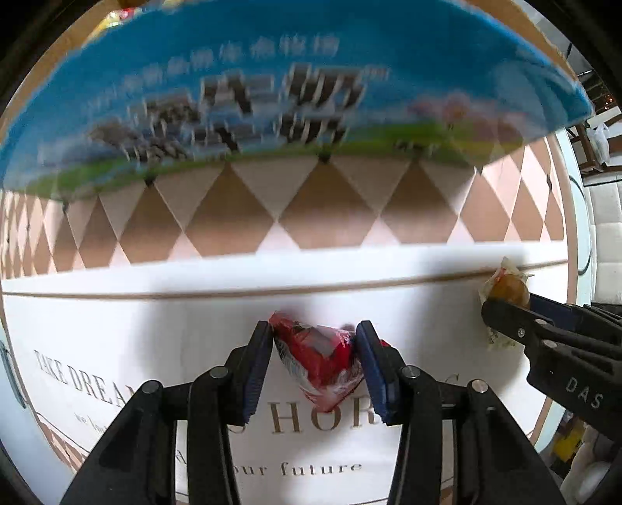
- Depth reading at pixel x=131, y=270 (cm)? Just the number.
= 12.0
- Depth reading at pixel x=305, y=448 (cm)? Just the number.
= 12.4
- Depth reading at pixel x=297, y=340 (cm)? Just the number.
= 10.4
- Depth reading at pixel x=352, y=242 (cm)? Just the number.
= 12.6
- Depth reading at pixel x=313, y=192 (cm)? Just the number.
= 12.7
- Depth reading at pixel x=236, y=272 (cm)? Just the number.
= 12.3
